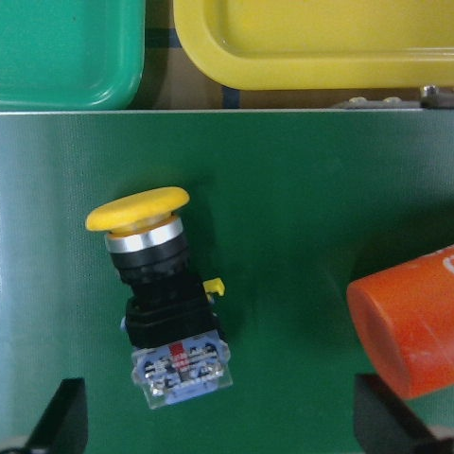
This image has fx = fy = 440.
| the orange cylinder at column 428, row 323 vs the yellow-capped button at column 162, row 294 closer to fingers | the yellow-capped button |
